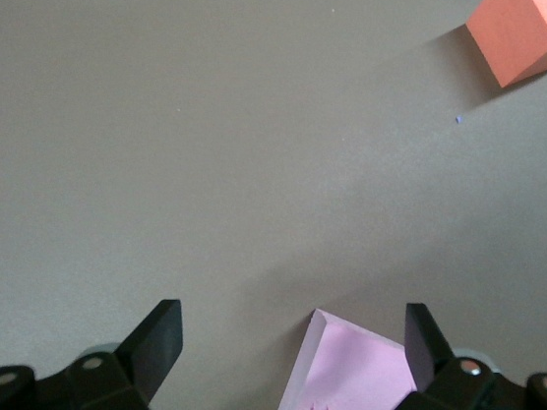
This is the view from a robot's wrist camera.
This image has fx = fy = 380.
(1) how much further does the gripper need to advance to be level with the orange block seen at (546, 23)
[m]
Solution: 0.081 m
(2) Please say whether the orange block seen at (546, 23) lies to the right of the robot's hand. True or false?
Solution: True
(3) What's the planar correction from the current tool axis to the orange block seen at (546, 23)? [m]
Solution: 0.150 m right; 0.151 m up
